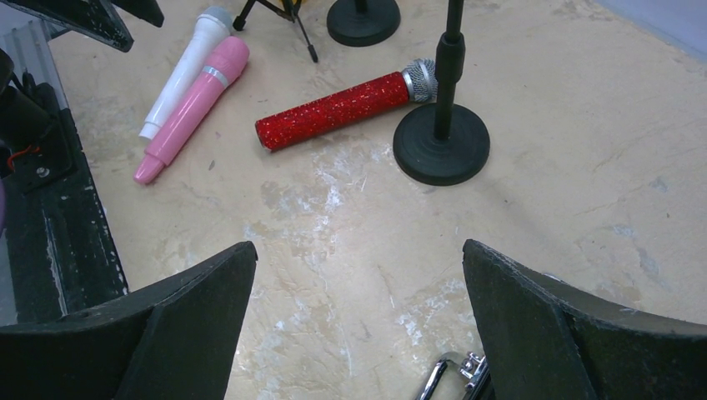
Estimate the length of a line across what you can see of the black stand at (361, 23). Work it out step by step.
Actual size ≈ 10.5 cm
Opposite edges: (327, 23), (398, 23)
Apparent size = 398 - 327 = 71 px
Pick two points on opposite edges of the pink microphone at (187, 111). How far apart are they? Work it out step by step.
Actual size ≈ 23.2 cm
Opposite edges: (135, 179), (243, 41)
Apparent size = √((243 - 135)² + (179 - 41)²) = 175 px
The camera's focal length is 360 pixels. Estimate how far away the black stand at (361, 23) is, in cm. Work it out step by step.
Distance from the camera = focal length × actual size / apparent size = 360 × 10.5 / 71 = 53.2 cm
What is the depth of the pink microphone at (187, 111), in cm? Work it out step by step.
Distance from the camera = focal length × actual size / apparent size = 360 × 23.2 / 175 = 47.7 cm
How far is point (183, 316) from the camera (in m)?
0.091
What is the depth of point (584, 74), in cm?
44.7
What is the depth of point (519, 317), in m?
0.095
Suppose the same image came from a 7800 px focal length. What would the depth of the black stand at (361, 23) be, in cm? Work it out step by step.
Distance from the camera = focal length × actual size / apparent size = 7800 × 10.5 / 71 = 1153.5 cm
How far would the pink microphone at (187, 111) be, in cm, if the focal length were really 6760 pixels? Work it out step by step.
Distance from the camera = focal length × actual size / apparent size = 6760 × 23.2 / 175 = 896.2 cm
